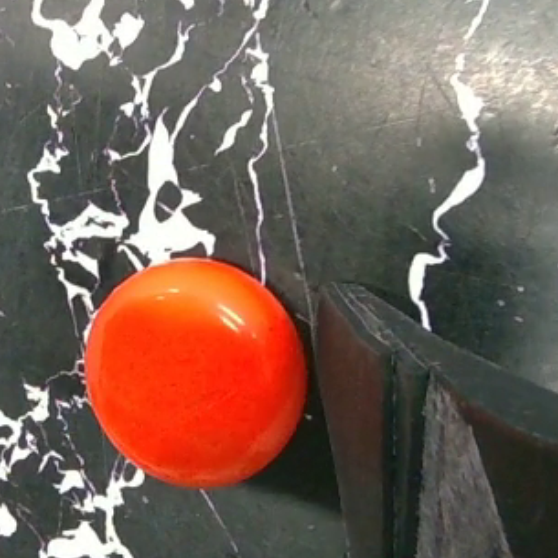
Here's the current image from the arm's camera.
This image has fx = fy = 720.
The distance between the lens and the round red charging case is 146 mm.
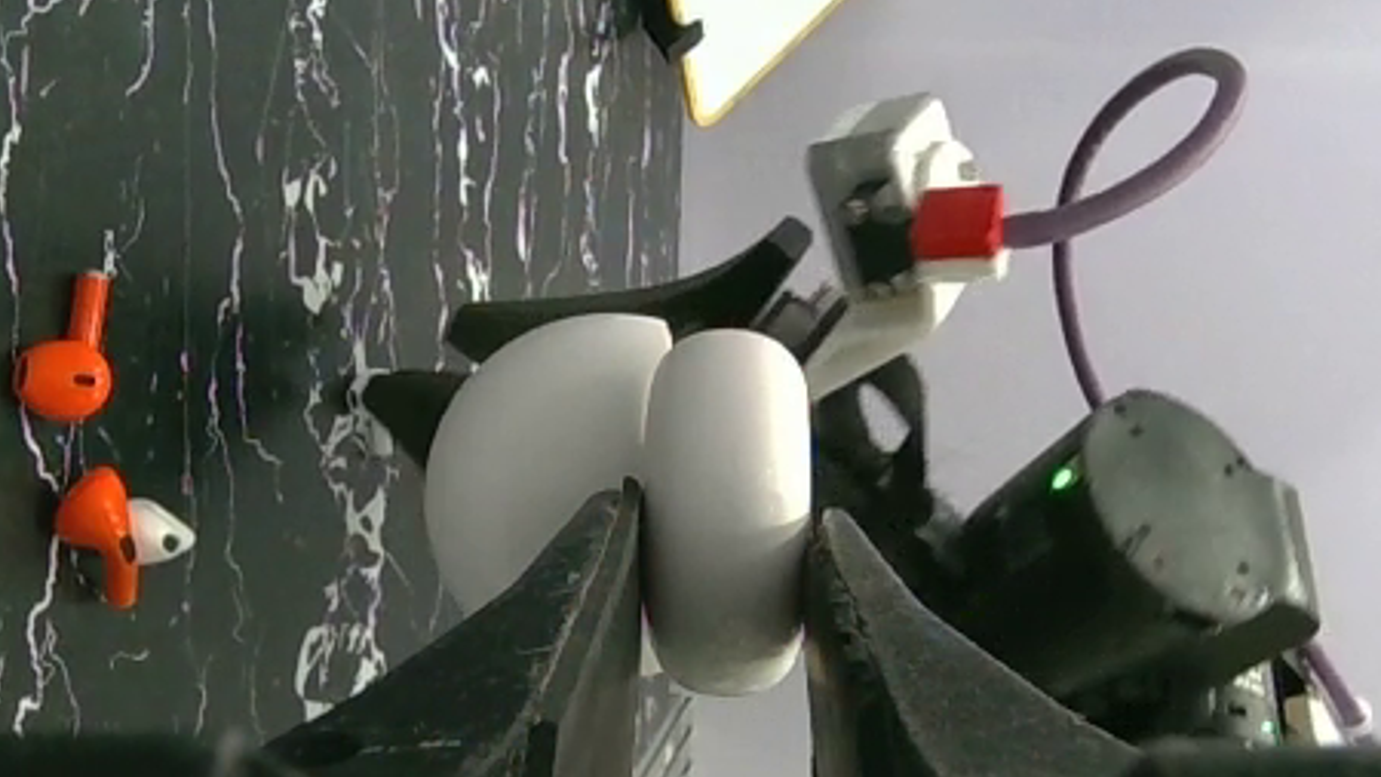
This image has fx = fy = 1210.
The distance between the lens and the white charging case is 136 mm.
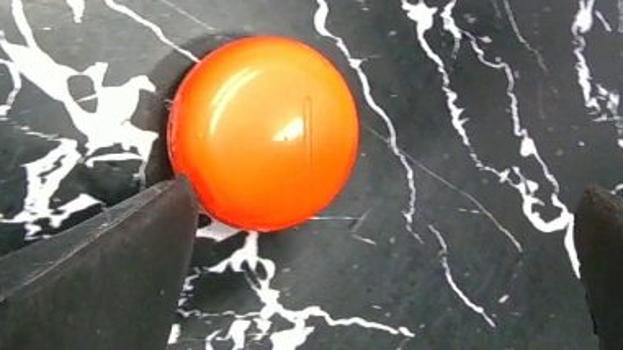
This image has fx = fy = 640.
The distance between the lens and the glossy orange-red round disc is 153 mm.
